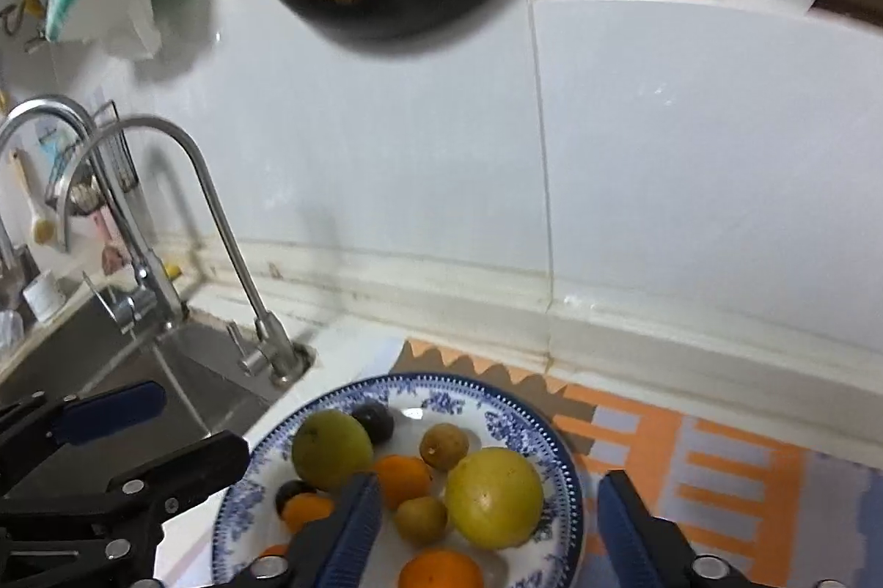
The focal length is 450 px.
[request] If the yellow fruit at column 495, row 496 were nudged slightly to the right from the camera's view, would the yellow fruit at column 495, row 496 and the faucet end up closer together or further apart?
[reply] further apart
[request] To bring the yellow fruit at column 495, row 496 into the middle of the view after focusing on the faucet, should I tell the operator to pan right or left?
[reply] right
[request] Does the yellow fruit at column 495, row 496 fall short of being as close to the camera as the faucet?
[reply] no
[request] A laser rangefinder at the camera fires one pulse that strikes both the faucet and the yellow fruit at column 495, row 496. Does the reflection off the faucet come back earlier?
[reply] no
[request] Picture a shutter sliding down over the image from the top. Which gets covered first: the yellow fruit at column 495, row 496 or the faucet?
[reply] the faucet
